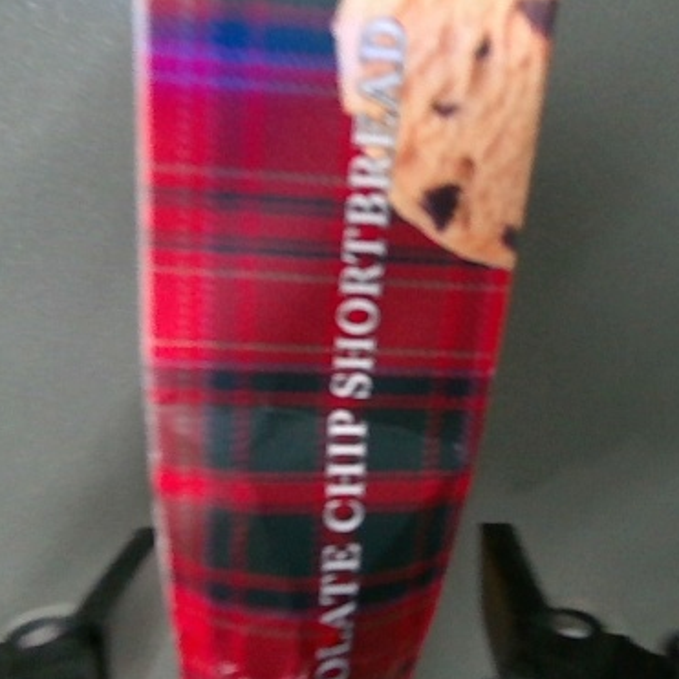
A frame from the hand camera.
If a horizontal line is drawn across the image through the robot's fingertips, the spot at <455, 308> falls above it.
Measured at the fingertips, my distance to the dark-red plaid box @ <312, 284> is 0.088 meters.
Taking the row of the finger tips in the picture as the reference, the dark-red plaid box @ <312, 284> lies above it.
